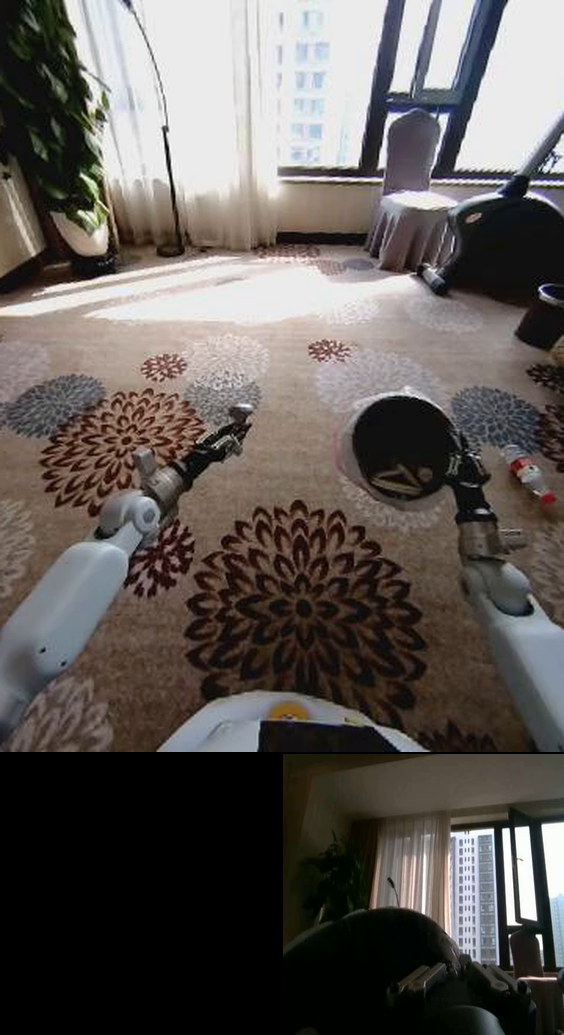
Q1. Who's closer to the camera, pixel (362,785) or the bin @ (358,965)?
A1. bin @ (358,965)

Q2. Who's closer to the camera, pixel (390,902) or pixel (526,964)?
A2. pixel (526,964)

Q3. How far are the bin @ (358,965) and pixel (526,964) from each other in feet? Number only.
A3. 8.0

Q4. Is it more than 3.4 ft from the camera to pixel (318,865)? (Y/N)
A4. Y

